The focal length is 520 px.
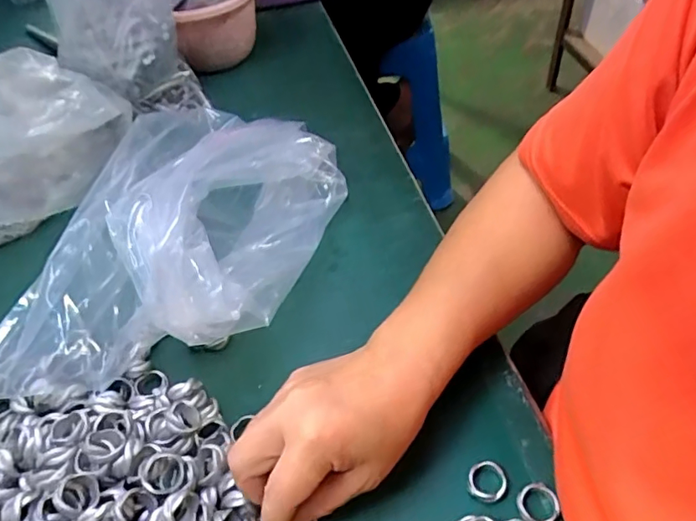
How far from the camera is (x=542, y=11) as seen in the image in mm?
1641

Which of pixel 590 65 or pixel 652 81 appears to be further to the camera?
pixel 590 65

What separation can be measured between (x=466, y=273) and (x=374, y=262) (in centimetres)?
12.4

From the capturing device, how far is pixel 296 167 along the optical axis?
0.437m

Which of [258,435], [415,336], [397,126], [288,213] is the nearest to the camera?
[258,435]

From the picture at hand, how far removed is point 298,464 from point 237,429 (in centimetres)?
9.7

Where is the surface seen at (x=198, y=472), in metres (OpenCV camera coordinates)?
(-0.089, 0.127, 0.313)

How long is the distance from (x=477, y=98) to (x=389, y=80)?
0.526 m

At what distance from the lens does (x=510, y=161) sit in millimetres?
360

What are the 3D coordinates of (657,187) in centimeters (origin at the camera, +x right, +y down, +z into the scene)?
(12.9, -3.1, 21.8)

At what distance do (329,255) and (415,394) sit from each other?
0.181m

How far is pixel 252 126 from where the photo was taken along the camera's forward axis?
41.5cm

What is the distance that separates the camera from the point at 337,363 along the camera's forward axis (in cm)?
30.8

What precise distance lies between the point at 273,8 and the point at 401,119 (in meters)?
0.541

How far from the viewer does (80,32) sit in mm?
530

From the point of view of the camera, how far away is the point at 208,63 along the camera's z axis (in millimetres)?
635

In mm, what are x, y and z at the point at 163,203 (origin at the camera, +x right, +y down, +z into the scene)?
(-108, -34, 310)

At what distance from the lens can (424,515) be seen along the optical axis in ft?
1.013

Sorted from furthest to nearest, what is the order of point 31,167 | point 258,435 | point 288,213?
point 31,167
point 288,213
point 258,435

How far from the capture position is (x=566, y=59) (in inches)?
57.00

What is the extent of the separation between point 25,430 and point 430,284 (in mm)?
270

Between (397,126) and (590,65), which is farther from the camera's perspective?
(590,65)

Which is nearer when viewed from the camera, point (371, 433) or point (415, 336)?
point (371, 433)
